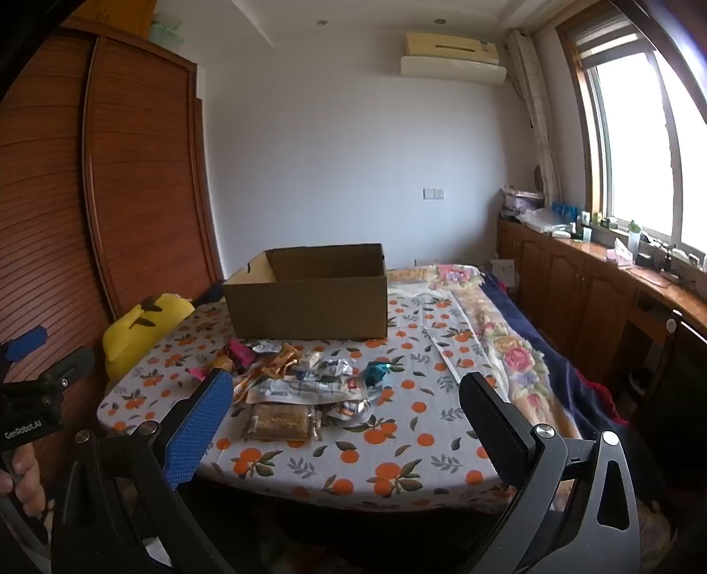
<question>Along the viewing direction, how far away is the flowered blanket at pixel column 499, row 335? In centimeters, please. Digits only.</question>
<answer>86.4</answer>
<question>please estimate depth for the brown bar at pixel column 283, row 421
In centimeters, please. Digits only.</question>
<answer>30.3</answer>
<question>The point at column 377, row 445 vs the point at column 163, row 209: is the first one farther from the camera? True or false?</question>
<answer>False.</answer>
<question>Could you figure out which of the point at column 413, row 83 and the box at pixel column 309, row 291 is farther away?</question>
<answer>point at column 413, row 83</answer>
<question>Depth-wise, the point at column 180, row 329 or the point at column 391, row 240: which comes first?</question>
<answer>point at column 180, row 329</answer>
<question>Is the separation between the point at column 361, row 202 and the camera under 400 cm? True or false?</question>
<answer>True.</answer>
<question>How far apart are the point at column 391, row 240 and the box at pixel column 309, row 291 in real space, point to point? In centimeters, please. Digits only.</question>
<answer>187.9</answer>
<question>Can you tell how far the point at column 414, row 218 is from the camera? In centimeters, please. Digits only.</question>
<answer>214.2</answer>
